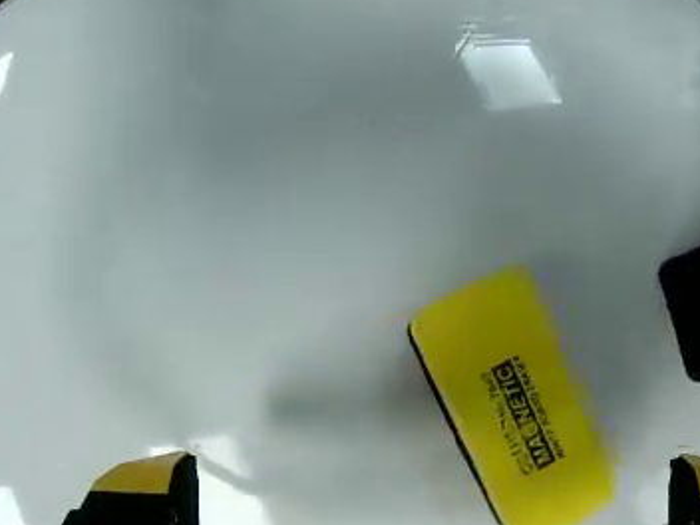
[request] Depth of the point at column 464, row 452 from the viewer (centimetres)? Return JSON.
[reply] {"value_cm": 15.3}
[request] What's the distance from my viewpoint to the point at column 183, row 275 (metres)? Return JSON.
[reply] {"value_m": 0.182}
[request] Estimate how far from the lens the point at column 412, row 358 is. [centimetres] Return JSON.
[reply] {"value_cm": 17.1}
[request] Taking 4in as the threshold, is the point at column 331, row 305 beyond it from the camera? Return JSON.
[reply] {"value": true}
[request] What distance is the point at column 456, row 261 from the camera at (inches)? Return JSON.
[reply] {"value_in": 7.2}
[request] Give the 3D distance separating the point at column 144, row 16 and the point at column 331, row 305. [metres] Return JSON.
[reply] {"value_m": 0.240}
